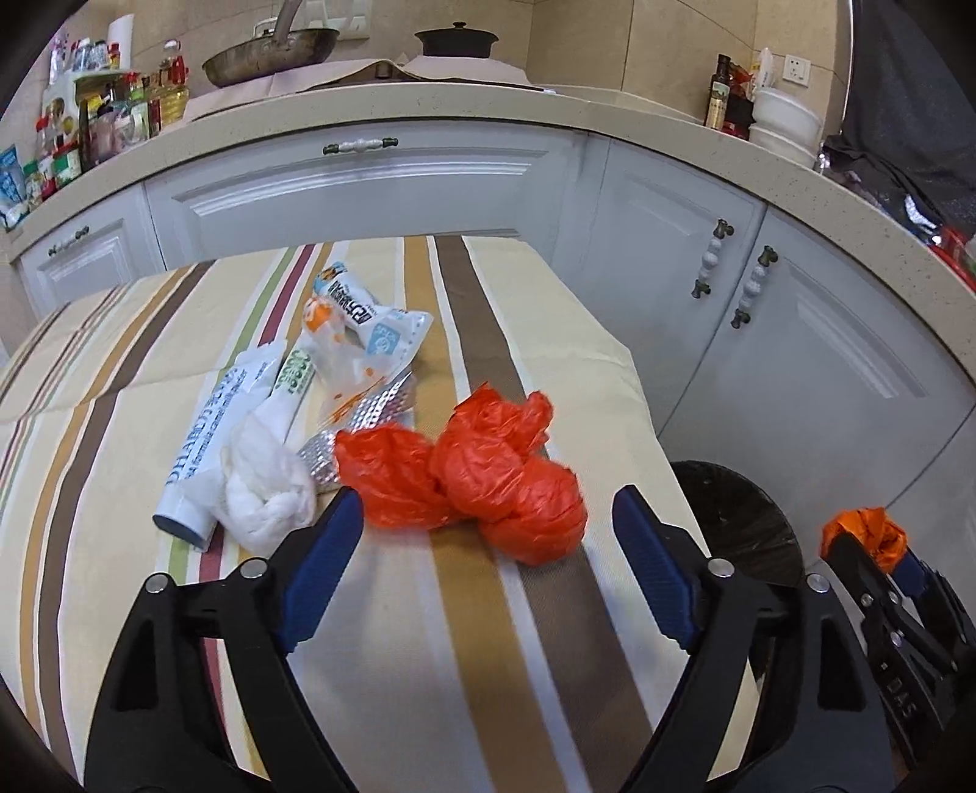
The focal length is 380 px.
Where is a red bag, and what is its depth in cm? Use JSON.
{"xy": [384, 461], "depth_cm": 12.9}
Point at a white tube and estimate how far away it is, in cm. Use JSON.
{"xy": [242, 389], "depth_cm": 16.7}
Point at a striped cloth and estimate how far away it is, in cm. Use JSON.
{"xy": [455, 667], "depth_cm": 10.7}
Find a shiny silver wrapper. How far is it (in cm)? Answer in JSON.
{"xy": [384, 405], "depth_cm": 16.2}
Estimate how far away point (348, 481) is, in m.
0.129
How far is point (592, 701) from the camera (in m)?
0.098
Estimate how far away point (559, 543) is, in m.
0.121
